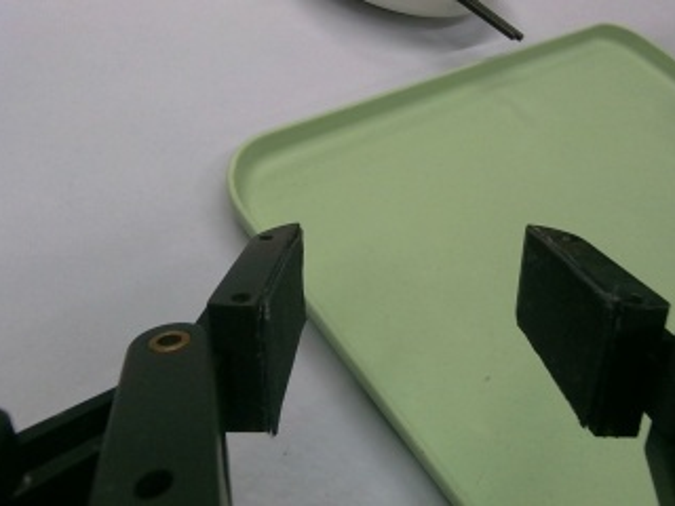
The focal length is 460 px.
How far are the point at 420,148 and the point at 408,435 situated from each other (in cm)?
14.8

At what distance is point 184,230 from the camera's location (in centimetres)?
18.9

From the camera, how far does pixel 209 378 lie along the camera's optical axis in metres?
0.06

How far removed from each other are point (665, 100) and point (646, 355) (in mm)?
359

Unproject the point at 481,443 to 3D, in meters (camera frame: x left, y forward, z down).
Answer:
(-0.052, 0.160, 0.068)

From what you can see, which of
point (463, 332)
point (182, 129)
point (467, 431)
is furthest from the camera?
point (182, 129)

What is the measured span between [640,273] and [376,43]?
0.686ft

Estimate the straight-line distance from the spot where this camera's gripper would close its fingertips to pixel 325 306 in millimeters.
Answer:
73

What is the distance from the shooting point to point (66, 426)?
0.218ft

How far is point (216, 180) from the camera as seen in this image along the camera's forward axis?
0.677 feet

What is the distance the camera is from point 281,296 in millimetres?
84

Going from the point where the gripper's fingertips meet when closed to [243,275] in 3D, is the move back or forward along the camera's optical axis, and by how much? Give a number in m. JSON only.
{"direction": "back", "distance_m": 0.028}

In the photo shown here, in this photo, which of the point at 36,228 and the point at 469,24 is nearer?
the point at 36,228

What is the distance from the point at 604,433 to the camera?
0.08 meters

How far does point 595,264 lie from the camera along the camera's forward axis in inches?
3.23

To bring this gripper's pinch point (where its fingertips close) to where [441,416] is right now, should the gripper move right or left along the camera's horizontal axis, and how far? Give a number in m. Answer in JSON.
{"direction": "right", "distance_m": 0.021}

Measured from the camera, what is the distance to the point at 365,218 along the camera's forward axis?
20.7 cm

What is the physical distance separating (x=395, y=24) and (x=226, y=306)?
11.80 inches

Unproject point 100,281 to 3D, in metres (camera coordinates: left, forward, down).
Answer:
(0.085, 0.170, 0.010)

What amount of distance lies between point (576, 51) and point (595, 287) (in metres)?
0.35

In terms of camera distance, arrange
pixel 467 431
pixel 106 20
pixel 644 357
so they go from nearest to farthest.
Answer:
pixel 644 357
pixel 467 431
pixel 106 20

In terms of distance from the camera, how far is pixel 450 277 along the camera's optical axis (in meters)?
0.20

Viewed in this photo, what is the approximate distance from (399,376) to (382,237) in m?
0.06

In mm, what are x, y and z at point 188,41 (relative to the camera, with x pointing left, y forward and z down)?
(82, 258, -117)

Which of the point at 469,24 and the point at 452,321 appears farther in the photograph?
the point at 469,24

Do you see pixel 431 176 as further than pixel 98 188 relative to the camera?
Yes

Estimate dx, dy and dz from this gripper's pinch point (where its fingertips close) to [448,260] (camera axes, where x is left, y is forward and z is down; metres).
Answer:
(-0.033, 0.093, 0.001)
